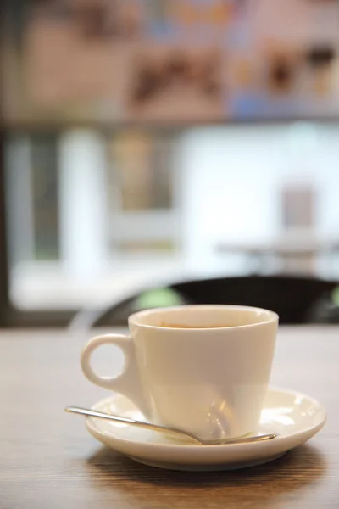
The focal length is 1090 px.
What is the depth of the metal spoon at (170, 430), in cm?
63.8
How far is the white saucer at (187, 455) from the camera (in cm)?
61.7
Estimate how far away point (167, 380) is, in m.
0.639
